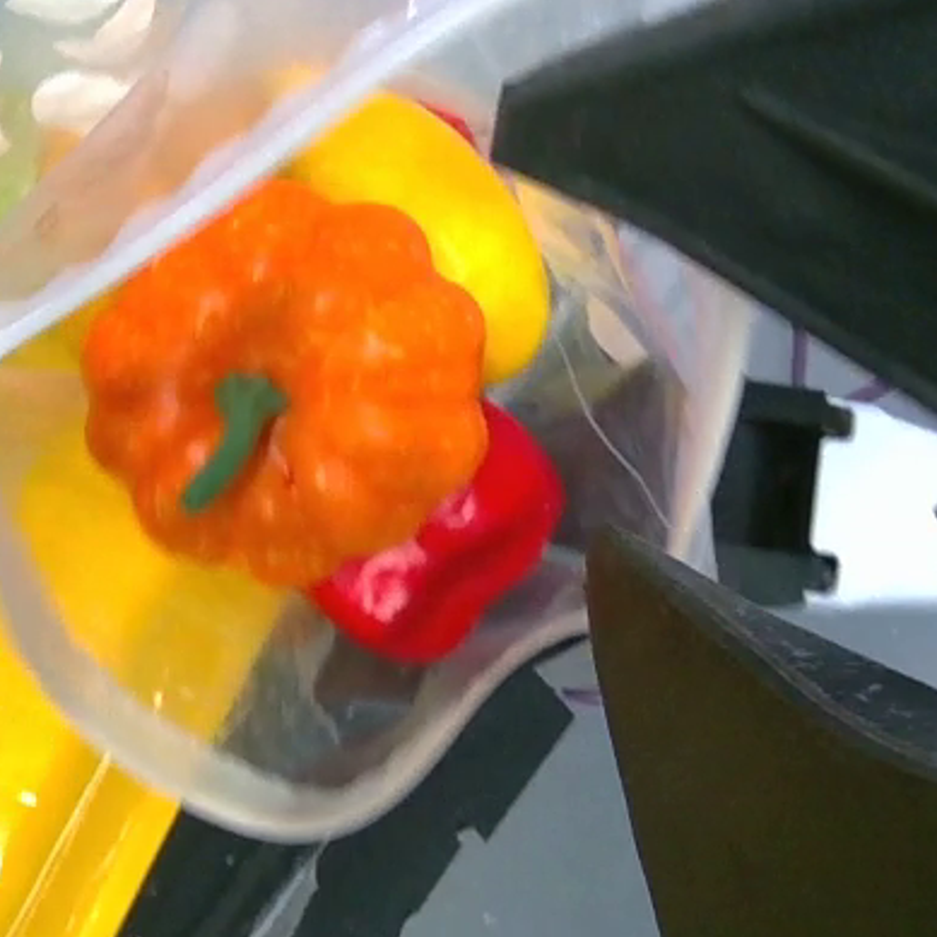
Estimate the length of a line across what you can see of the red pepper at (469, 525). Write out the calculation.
Actual span: about 6.1 cm
Opposite edges: (359, 644), (540, 450)
Span in pixels = sqrt((540 - 359)^2 + (644 - 450)^2) = 265 px
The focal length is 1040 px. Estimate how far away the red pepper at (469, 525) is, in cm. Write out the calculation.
Distance from the camera = focal length * actual span / span in pixels = 1040 * 6.1 / 265 = 23.9 cm
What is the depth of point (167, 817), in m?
0.314
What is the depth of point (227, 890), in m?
0.379
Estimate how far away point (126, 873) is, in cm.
30.7
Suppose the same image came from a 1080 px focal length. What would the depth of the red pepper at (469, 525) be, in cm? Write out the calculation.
Distance from the camera = focal length * actual span / span in pixels = 1080 * 6.1 / 265 = 24.9 cm
